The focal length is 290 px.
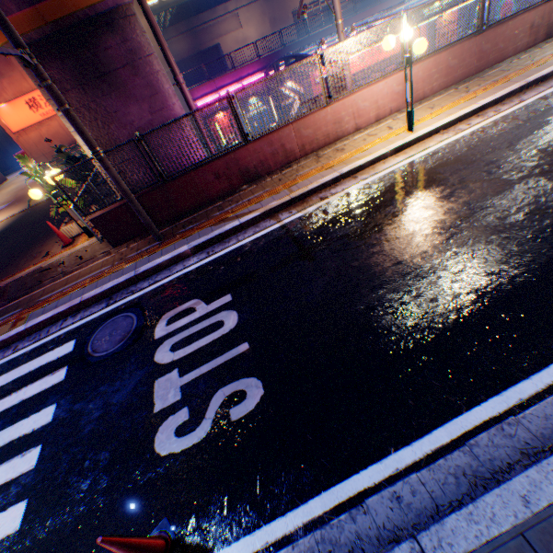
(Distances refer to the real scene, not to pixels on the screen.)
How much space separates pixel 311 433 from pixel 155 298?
450 cm

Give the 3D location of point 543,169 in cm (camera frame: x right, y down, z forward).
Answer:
(479, -191, 522)

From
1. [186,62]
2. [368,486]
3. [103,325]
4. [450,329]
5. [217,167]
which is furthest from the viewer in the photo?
[186,62]

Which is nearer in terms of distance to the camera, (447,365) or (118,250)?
(447,365)

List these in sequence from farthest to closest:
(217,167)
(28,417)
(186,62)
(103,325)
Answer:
(186,62) → (217,167) → (103,325) → (28,417)

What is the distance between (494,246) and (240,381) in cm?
422

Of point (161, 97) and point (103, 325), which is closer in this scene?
point (103, 325)

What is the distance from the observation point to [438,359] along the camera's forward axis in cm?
341

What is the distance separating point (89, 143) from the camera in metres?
6.31

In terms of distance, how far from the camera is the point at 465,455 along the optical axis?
2676 mm

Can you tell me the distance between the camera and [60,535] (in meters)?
3.41

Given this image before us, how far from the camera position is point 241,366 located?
4.29m

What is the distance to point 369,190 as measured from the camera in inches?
264

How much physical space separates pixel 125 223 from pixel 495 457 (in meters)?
8.86

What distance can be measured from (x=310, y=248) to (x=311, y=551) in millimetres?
4423

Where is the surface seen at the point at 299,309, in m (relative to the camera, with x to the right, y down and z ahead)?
(0.38, 0.54, 4.73)

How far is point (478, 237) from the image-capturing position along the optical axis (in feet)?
15.0

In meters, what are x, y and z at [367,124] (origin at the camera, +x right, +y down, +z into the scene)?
(2.75, -4.56, 8.86)

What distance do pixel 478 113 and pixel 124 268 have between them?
9908 millimetres

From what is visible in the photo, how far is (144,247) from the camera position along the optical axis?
797cm

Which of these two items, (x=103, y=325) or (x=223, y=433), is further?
(x=103, y=325)

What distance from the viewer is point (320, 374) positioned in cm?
378

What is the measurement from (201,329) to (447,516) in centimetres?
403
